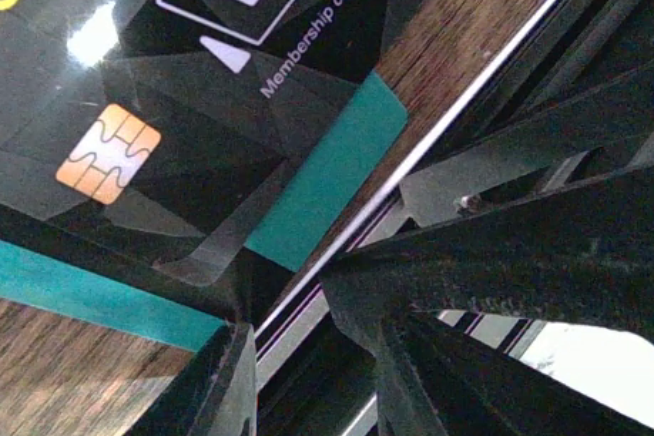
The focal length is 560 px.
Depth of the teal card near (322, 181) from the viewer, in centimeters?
Somewhere near 9 centimeters.
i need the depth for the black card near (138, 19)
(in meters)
Approximately 0.06 meters.
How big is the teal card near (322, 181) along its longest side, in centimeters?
My estimate is 3 centimeters.
